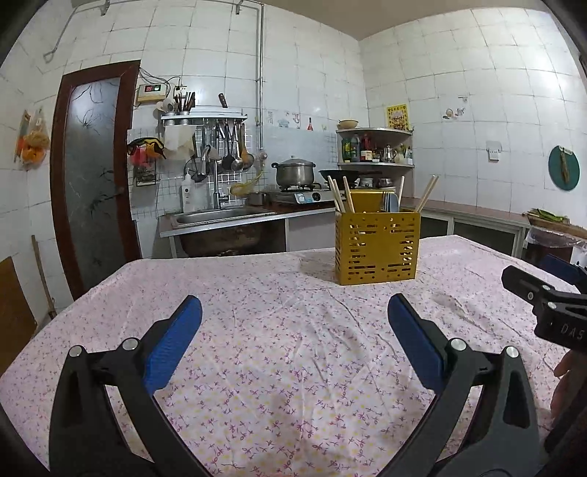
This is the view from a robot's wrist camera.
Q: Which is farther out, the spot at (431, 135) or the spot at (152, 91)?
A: The spot at (431, 135)
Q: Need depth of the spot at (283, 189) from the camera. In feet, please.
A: ~4.6 feet
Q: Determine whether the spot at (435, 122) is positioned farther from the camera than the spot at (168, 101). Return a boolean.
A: True
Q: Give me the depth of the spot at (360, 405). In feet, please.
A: ~0.5 feet
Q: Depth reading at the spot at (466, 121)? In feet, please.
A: ~4.4 feet
